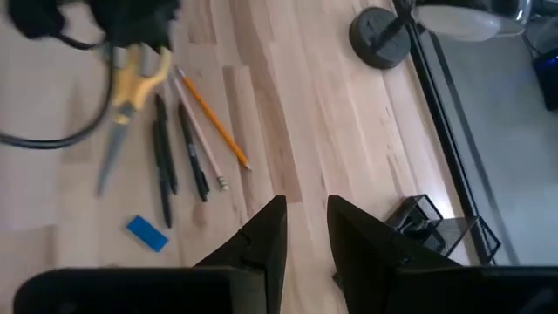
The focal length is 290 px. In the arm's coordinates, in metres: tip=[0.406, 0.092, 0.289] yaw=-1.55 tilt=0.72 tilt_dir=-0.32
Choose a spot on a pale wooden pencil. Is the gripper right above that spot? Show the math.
Pale wooden pencil: at (179, 85)
Going straight down, the gripper lands at: (228, 237)
Error right in the picture ≈ -0.086 m
Error up in the picture ≈ 0.211 m
Picture right, in the arm's axes = (cos(yaw), sin(yaw)) = (cos(-1.55), sin(-1.55)) = (0.021, -1.000)
Picture up, in the arm's axes = (-sin(yaw), cos(yaw)) = (1.000, 0.021)
Move = error right × picture right + error up × picture up = -0.086 × (0.021, -1.000) + 0.211 × (1.000, 0.021) = (0.209, 0.090) m
Target = tip + move = (0.406, 0.092) + (0.209, 0.090) = (0.615, 0.182) m
Distance to move = √(0.209² + 0.090²) = 0.228 m
Lined up (within 0.02 m)? 0.228 ≥ 0.02, so no
